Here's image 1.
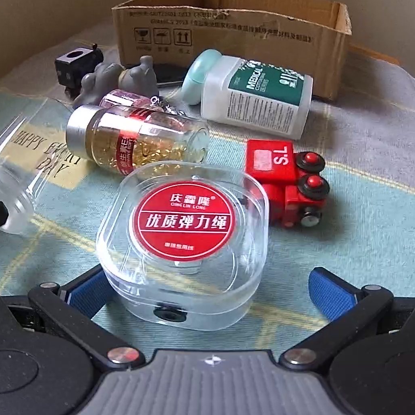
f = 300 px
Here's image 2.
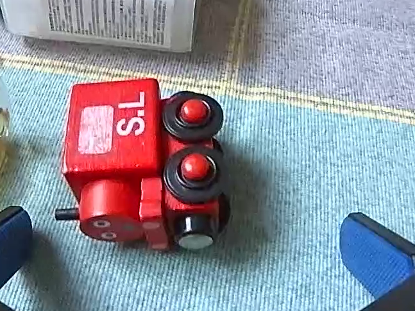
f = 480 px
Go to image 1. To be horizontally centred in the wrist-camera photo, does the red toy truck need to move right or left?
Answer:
Left.
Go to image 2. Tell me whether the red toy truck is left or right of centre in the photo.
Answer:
Left.
